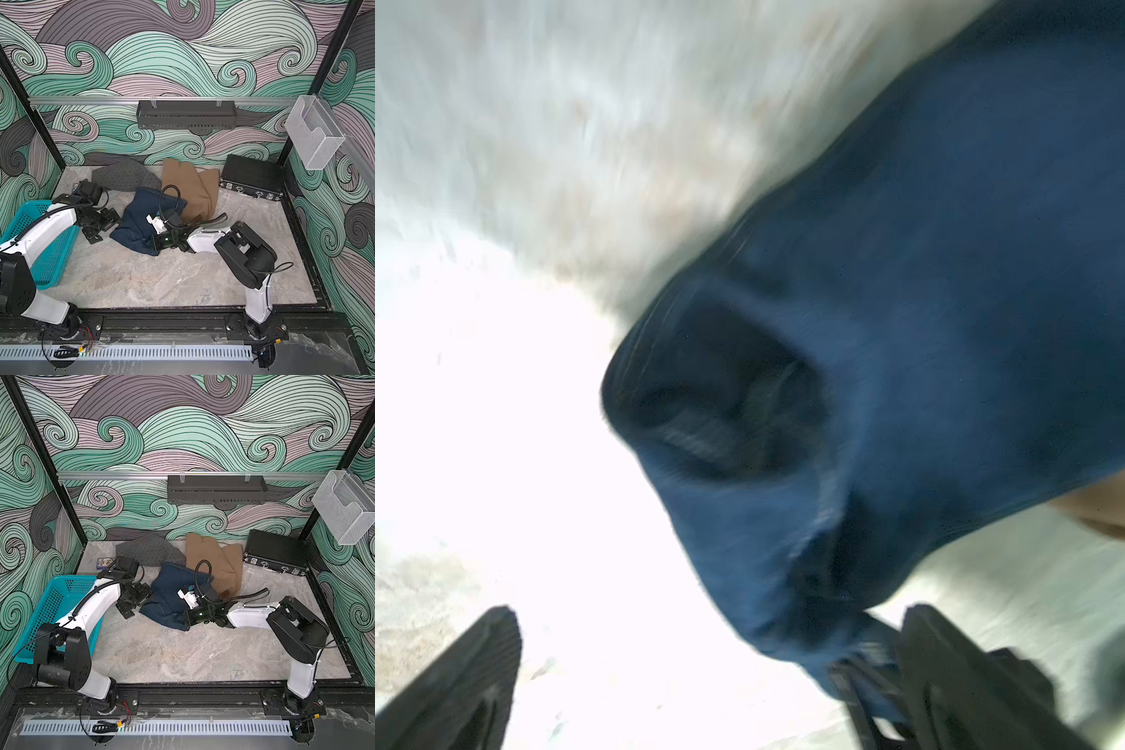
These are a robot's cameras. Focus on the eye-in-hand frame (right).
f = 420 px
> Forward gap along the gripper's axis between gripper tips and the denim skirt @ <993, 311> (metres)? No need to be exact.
~0.12 m
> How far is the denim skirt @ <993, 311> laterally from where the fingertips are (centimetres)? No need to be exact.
13 cm to the right
